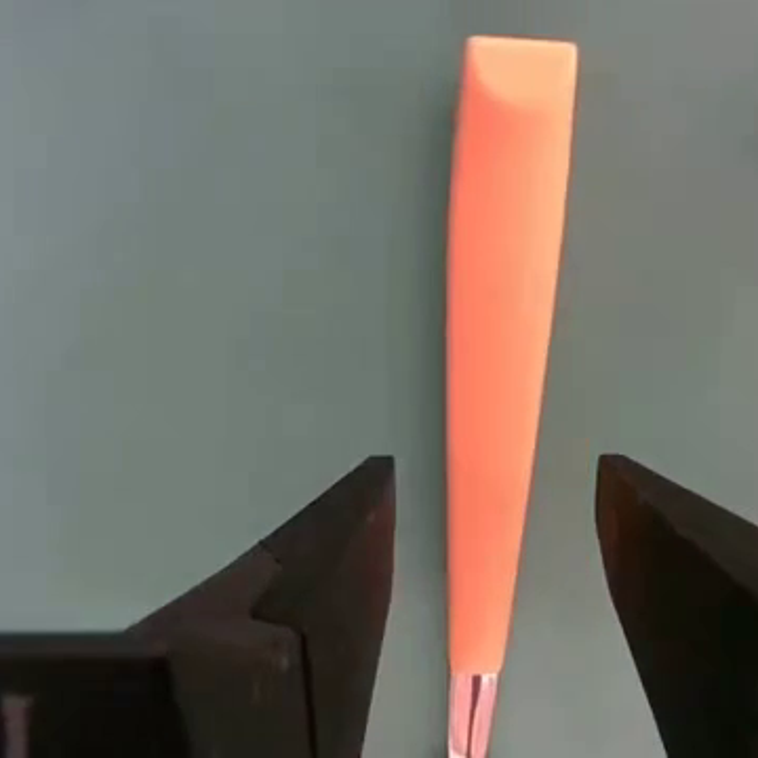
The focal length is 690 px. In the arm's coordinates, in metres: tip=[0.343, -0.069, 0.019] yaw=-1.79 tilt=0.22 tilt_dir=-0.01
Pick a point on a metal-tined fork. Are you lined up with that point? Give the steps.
Metal-tined fork: at (502, 316)
Going straight down, the gripper lands at: (507, 457)
Gap right in the picture ≈ -0.002 m
Gap up in the picture ≈ 0.026 m
Picture right, in the arm's axes = (cos(yaw), sin(yaw)) = (cos(-1.79), sin(-1.79)) = (-0.217, -0.976)
Picture up, in the arm's axes = (-sin(yaw), cos(yaw)) = (0.976, -0.217)
Move = gap right × picture right + gap up × picture up = -0.002 × (-0.217, -0.976) + 0.026 × (0.976, -0.217) = (0.026, -0.004) m
New position = tip + move = (0.343, -0.069) + (0.026, -0.004) = (0.369, -0.073) m
Length of the move = √(0.026² + (-0.004)²) = 0.026 m
Lined up (within 0.02 m)? 0.026 ≥ 0.02, so no
